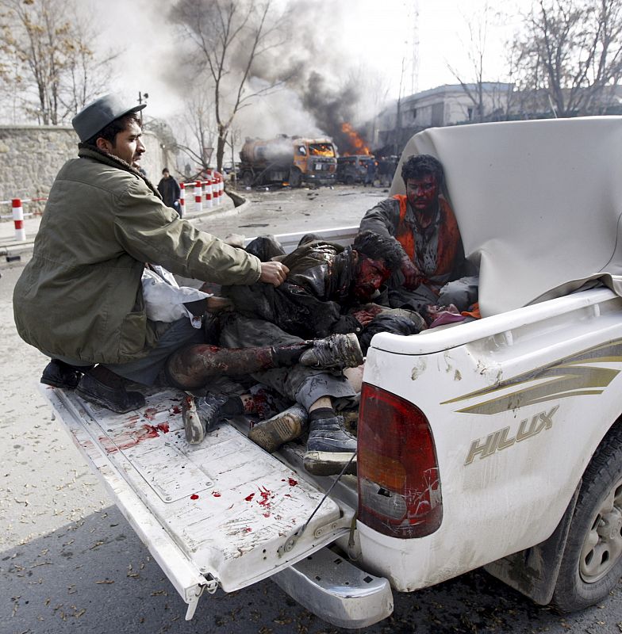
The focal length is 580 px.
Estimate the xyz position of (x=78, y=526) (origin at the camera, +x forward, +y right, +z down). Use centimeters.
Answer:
(340, -137, 123)

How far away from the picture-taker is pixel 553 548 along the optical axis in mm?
2352

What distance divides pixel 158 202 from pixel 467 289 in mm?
1934

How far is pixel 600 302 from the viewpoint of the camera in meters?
2.24

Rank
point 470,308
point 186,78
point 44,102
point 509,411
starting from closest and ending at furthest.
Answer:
point 509,411 → point 470,308 → point 44,102 → point 186,78

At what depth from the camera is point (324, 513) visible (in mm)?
1989

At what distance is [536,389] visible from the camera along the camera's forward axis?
1.96 metres

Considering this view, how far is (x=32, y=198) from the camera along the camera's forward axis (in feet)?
58.6

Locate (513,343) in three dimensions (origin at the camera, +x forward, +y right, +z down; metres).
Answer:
(1.95, 0.68, 0.09)

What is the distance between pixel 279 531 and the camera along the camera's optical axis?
1910mm

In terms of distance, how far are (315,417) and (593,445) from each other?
1.13m

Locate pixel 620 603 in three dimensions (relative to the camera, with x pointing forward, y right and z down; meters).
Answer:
(2.79, 1.49, 1.38)

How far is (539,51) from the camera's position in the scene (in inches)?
847

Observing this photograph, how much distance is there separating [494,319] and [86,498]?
2.90 m

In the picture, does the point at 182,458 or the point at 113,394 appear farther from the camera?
the point at 113,394

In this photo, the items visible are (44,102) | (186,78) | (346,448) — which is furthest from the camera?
(186,78)

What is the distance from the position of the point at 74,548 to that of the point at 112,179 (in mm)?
2034

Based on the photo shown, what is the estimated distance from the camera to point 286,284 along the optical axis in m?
3.26

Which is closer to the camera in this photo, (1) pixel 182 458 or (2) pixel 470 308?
(1) pixel 182 458

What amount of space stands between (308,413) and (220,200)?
67.2 ft

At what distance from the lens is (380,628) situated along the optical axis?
2.67 metres

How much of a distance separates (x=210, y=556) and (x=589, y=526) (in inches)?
62.4

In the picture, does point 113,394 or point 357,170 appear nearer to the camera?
point 113,394
